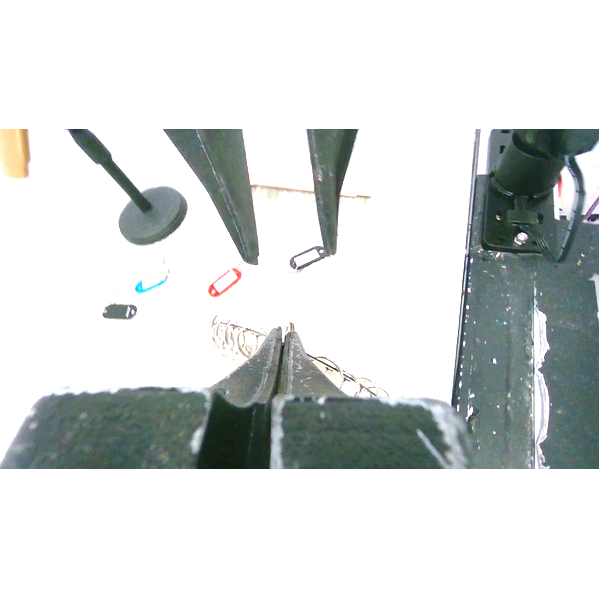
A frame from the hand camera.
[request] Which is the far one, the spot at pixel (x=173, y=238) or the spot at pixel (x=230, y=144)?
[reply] The spot at pixel (x=173, y=238)
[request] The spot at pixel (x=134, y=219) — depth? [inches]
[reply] 18.3 in
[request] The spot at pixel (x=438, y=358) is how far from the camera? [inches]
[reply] 12.0 in
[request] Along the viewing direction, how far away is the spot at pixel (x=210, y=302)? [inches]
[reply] 15.3 in
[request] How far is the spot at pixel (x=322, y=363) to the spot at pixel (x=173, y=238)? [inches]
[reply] 11.6 in
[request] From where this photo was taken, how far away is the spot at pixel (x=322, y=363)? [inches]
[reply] 12.8 in
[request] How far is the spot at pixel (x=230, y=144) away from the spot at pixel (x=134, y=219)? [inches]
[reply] 15.8 in
